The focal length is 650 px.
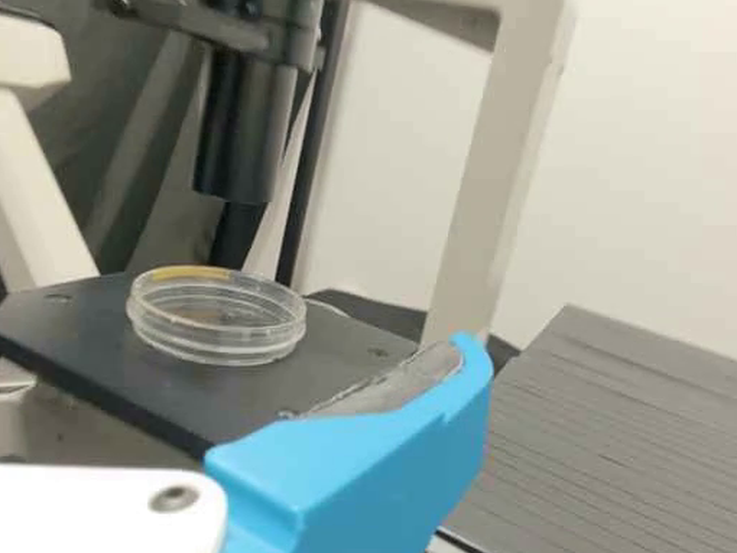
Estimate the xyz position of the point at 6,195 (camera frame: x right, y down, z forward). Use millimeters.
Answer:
(-209, -47, 382)

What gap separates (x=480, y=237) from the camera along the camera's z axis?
0.272 metres

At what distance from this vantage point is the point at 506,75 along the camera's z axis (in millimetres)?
257

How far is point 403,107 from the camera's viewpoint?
118.0 centimetres

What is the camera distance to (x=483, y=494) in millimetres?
321

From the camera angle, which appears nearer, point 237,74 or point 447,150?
point 237,74

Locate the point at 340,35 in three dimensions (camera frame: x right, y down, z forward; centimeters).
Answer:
(-5.2, -44.8, 120.8)

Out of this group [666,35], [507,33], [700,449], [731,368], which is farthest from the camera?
[666,35]

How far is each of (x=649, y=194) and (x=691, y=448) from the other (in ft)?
2.276

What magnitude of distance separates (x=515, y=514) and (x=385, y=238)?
940mm

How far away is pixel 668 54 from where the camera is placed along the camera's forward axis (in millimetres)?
991

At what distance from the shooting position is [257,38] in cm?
29.8

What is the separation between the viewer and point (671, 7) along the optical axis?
0.981 metres

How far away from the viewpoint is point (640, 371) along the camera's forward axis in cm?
55.2

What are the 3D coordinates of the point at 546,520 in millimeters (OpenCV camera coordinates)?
(85, 116, 312)

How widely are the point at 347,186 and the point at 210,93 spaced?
3.075ft

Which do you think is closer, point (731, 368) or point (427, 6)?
point (427, 6)

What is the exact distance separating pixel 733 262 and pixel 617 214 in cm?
18.2

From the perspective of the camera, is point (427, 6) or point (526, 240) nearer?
point (427, 6)

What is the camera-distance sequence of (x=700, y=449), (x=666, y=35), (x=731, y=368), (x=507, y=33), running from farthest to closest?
(x=666, y=35) → (x=731, y=368) → (x=700, y=449) → (x=507, y=33)

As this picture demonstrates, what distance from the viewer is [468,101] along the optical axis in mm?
1127

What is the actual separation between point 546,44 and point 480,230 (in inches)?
3.01

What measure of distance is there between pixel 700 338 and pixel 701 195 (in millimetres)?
225
